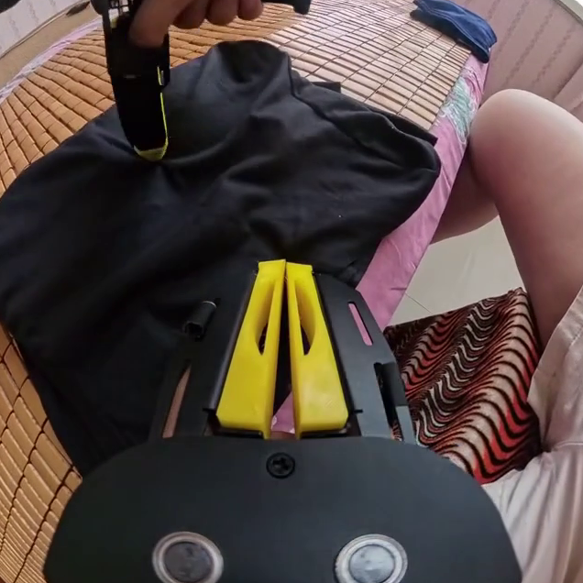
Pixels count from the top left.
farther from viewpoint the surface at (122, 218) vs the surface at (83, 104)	surface at (83, 104)
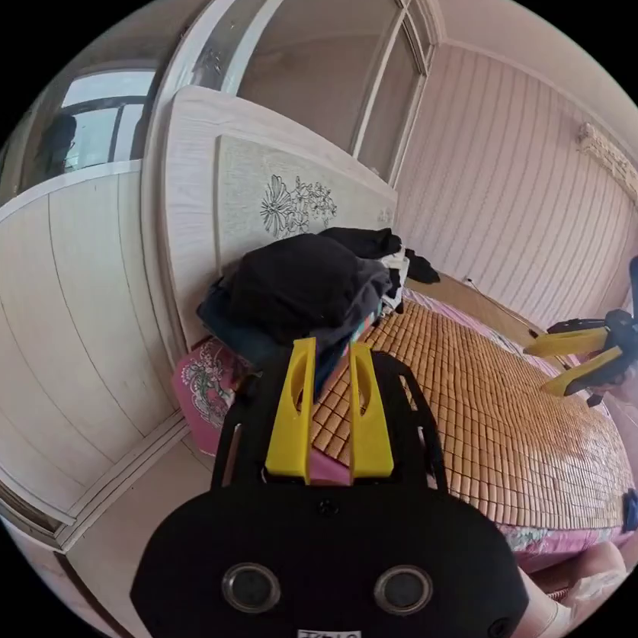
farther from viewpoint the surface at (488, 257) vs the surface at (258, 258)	surface at (488, 257)
